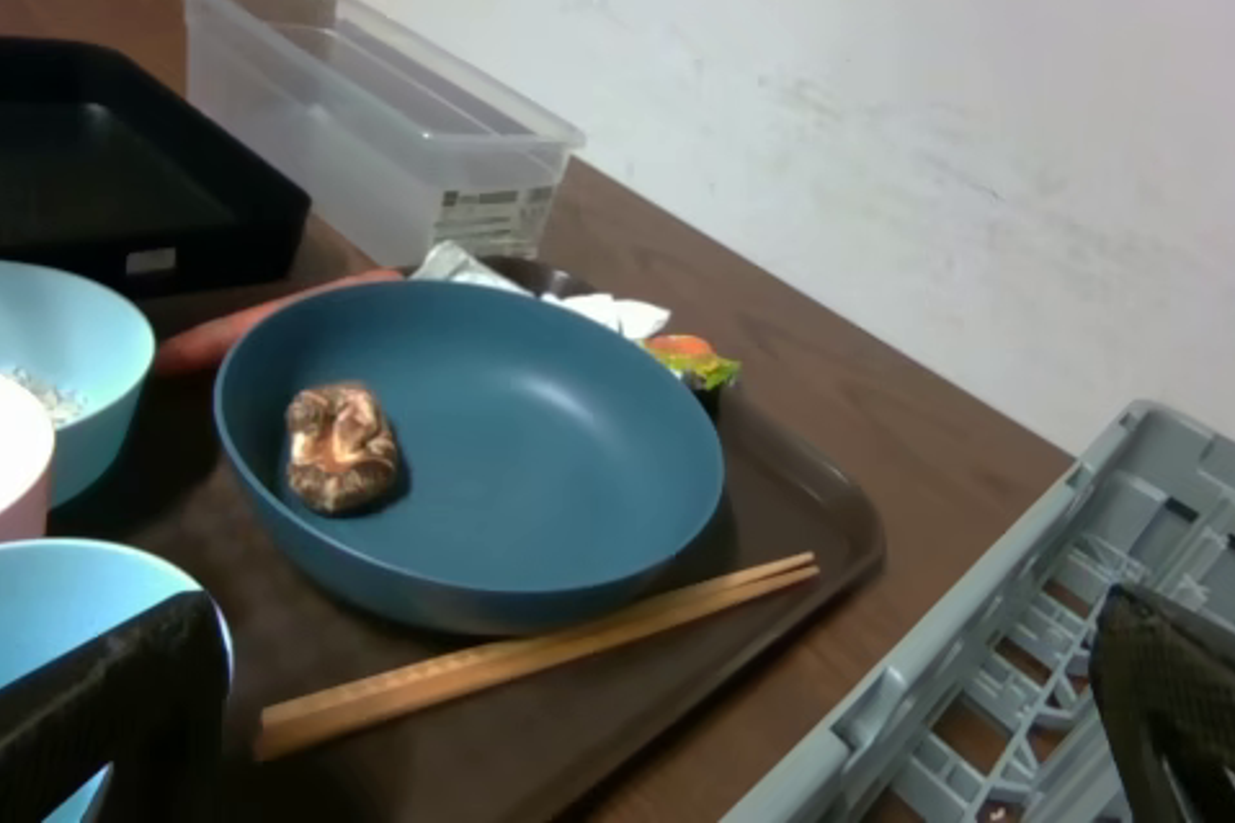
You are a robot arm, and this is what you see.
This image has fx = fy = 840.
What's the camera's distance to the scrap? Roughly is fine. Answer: 33 centimeters
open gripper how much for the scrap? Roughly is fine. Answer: 4 centimeters
